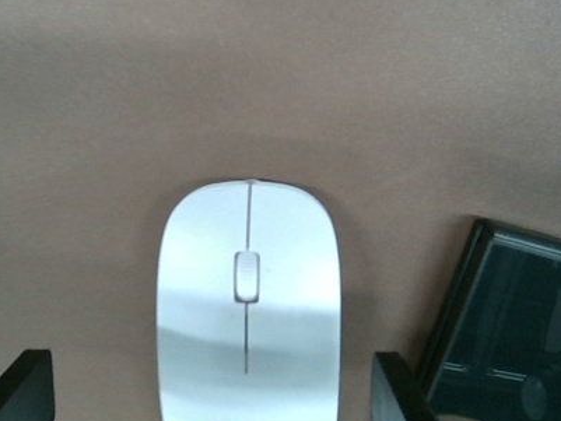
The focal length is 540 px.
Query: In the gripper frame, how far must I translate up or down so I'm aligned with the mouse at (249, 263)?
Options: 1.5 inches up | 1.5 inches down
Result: 1.5 inches up
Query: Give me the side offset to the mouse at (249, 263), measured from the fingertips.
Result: 0.4 inches right
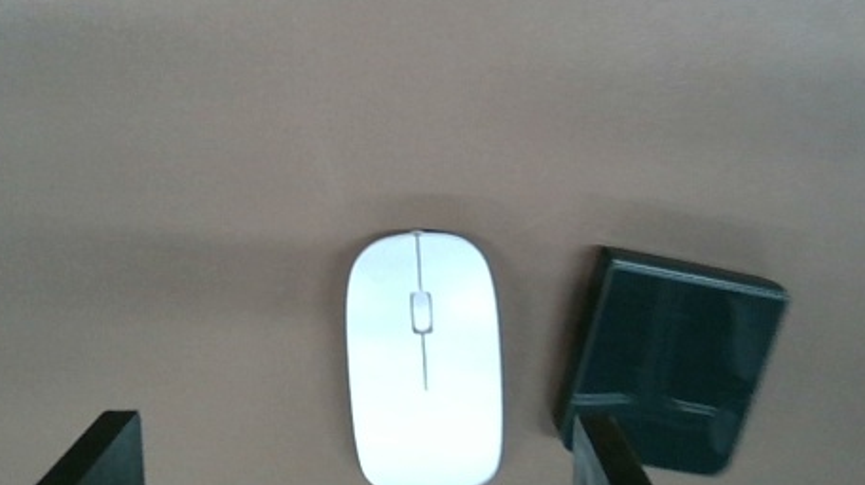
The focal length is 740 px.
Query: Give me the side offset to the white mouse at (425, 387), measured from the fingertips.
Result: 0.7 inches right
